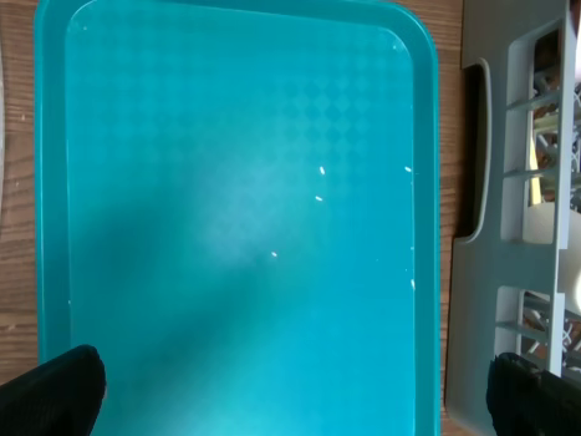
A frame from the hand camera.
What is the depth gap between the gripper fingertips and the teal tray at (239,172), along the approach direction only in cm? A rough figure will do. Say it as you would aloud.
twenty-three centimetres

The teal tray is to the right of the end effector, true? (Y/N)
N

